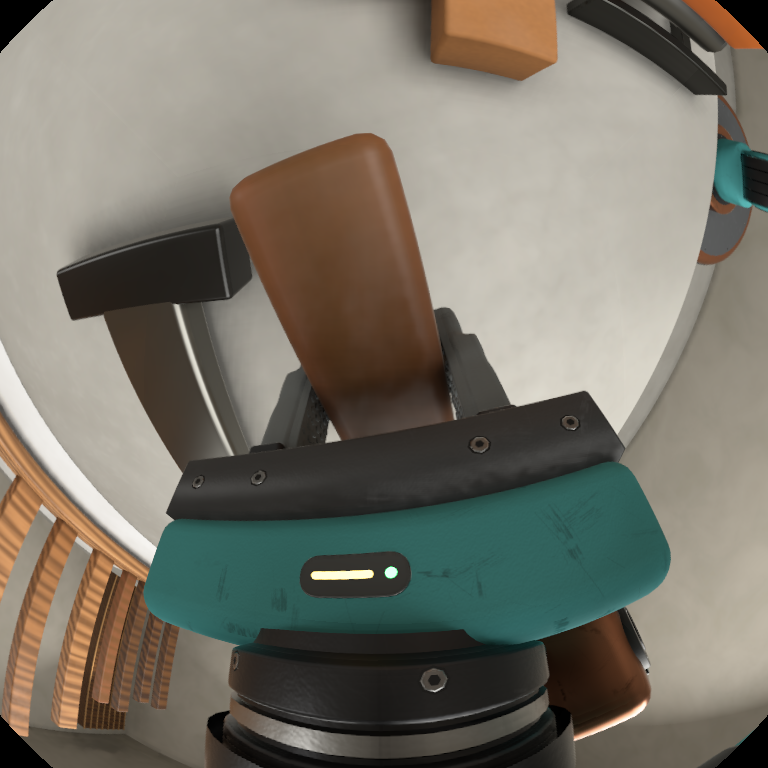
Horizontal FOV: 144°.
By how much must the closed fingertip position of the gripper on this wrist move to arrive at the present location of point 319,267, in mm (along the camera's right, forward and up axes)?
(-17, -70, 10)

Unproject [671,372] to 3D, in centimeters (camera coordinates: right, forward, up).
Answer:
(175.0, 127.5, 7.0)

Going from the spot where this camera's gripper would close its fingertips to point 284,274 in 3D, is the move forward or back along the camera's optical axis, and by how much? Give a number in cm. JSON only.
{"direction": "back", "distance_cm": 7.0}

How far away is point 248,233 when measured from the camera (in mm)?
74

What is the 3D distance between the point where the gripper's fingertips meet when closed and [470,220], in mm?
145

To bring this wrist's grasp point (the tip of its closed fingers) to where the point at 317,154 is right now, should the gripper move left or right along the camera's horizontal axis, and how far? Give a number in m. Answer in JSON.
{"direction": "left", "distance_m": 0.016}

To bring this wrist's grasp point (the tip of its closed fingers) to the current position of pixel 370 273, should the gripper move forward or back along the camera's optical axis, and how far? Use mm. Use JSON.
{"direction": "back", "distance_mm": 69}

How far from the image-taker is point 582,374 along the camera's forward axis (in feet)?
1.02

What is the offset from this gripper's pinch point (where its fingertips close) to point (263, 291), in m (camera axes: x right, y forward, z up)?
(-0.107, 0.099, 0.060)

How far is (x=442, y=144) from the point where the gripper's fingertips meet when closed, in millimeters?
167

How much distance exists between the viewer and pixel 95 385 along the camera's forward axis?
1.016 feet

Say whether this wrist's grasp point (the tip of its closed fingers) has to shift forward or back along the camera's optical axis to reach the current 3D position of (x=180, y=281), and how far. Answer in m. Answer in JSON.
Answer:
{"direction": "forward", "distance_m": 0.039}

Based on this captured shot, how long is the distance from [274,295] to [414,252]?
0.04 meters

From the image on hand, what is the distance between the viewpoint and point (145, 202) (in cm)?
18.4

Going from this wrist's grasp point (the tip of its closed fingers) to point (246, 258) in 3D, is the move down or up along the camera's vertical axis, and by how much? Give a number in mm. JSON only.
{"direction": "up", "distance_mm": 81}

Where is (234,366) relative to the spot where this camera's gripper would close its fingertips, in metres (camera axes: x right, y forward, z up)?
(-0.158, 0.148, -0.004)

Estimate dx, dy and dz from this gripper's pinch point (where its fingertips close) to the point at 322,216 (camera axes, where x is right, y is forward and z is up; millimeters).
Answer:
(-16, -79, 22)

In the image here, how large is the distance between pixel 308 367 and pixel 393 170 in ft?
0.22

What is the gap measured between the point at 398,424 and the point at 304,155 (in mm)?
97

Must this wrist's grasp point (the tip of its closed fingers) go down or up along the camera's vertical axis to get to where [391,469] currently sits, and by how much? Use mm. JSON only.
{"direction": "down", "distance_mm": 40}
